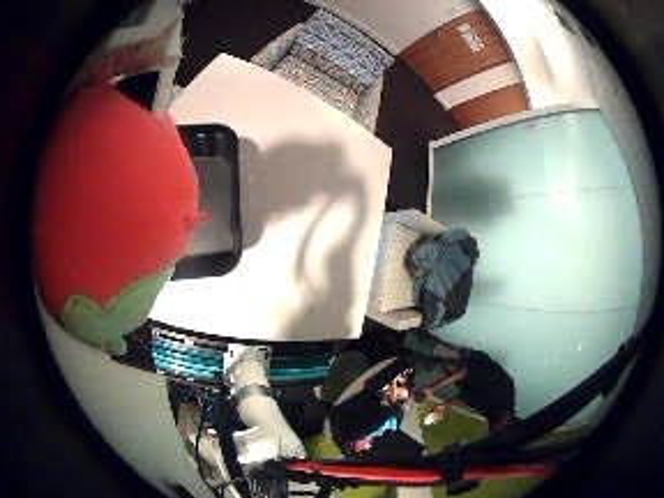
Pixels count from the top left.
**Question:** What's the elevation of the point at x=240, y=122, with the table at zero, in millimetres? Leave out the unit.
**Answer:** 0

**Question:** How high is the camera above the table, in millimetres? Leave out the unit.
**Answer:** 467

